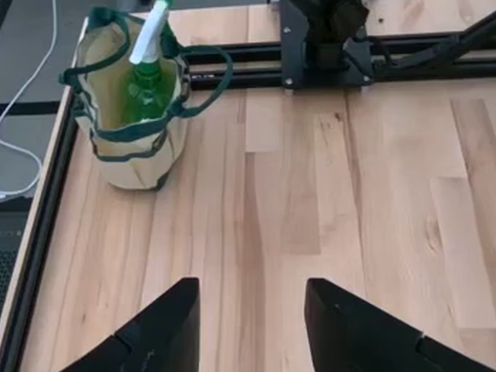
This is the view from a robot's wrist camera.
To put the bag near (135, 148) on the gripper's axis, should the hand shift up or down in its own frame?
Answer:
Down
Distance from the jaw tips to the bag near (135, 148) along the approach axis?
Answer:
40.8 cm
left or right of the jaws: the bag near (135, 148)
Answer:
Left
